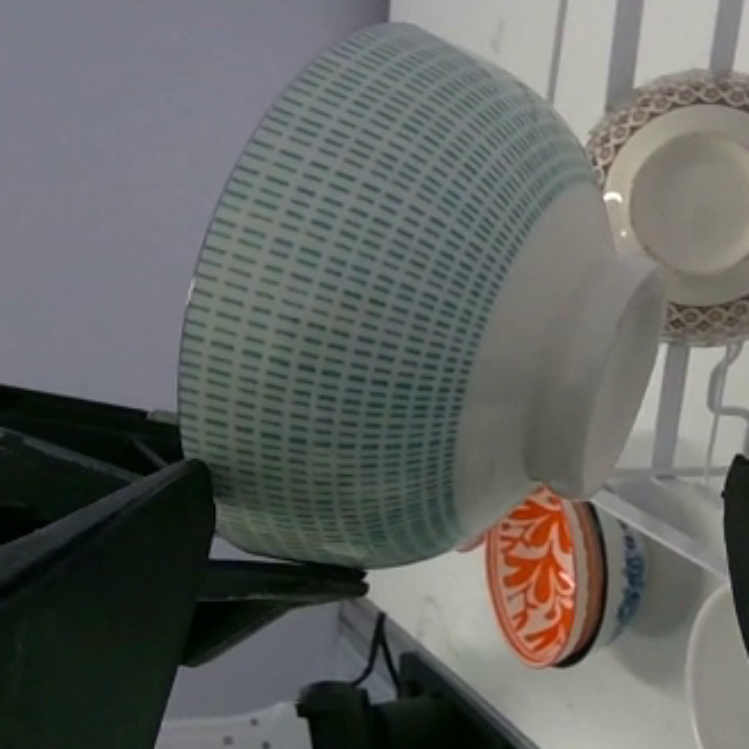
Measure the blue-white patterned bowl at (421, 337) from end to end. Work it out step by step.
Actual size ≈ 9.5 cm
Endpoints: (341, 563), (505, 72)
Apparent size = sqrt((505 - 341)^2 + (563 - 72)^2) = 518 px
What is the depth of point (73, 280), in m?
0.857
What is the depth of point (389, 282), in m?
0.137
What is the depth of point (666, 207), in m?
0.327
